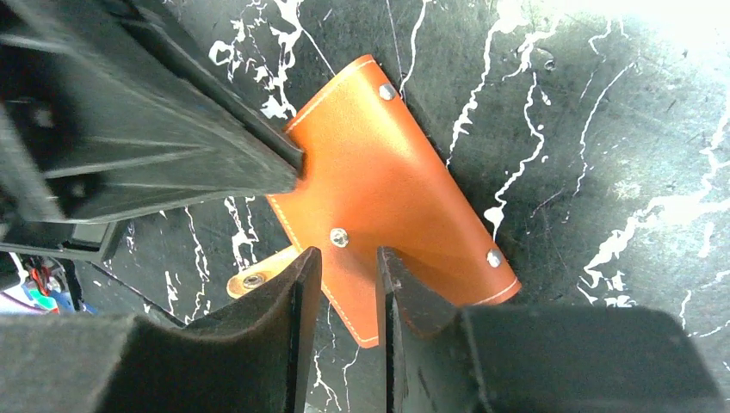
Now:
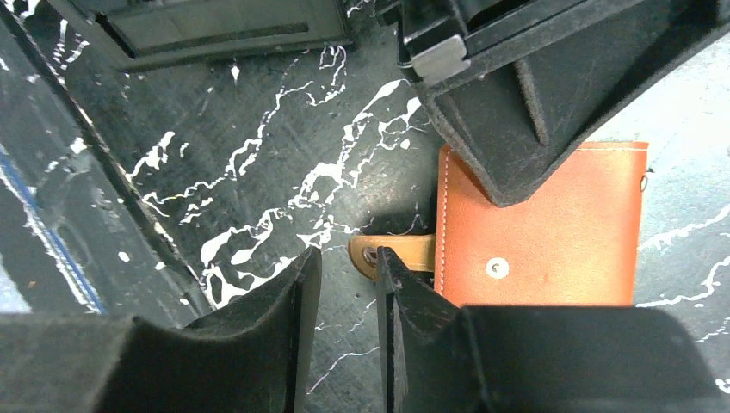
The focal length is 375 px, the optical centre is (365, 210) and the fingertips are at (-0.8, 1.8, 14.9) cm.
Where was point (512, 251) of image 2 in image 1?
[339, 218]
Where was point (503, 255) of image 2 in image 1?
[336, 225]
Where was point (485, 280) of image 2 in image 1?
[335, 251]
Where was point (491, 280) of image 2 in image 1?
[340, 250]
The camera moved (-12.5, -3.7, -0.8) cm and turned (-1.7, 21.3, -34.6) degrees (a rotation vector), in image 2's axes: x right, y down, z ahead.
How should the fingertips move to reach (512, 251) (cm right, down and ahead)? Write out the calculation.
Same point in image 1: (339, 218)
Lens distortion: small
Corrected for the turn = (339, 218) rotated by (1.7, -21.3, 34.6) degrees = (201, 146)
Parallax in x = 201 − 512 = -311 px
Pixels from centre = 201 − 365 = -164 px
Depth = (focal length × move right − pixels from centre × move ahead) / parallax = (375 × (-12.5) − (-164) × (-0.8)) / (-311) = (-4687.5 − 131.2) / (-311) = -4818.7 / (-311) = 15.5 cm
Right of the camera = (x − centre x) × depth / focal length = (512 − 365) × 15.5 / 375 = 6.1 cm
Down from the camera = (y − centre y) × depth / focal length = (251 − 210) × 15.5 / 375 = 1.7 cm
From the fingertips = (right, down, depth) − fingertips = (6.1, 1.7, 15.5) − (-0.8, 1.8, 14.9) = (6.9, -0.1, 0.6) cm
Between the fingers? no
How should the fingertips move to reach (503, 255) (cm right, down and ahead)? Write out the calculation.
Same point in image 1: (336, 225)
Lens distortion: small
Corrected for the turn = (336, 225) rotated by (1.7, -21.3, 34.6) degrees = (193, 150)
Parallax in x = 193 − 503 = -310 px
Pixels from centre = 193 − 365 = -172 px
Depth = (focal length × move right − pixels from centre × move ahead) / parallax = (375 × (-12.5) − (-172) × (-0.8)) / (-310) = (-4687.5 − 137.6) / (-310) = -4825.1 / (-310) = 15.6 cm
Right of the camera = (x − centre x) × depth / focal length = (503 − 365) × 15.6 / 375 = 5.7 cm
Down from the camera = (y − centre y) × depth / focal length = (255 − 210) × 15.6 / 375 = 1.9 cm
From the fingertips = (right, down, depth) − fingertips = (5.7, 1.9, 15.6) − (-0.8, 1.8, 14.9) = (6.5, 0.1, 0.7) cm
Between the fingers? no
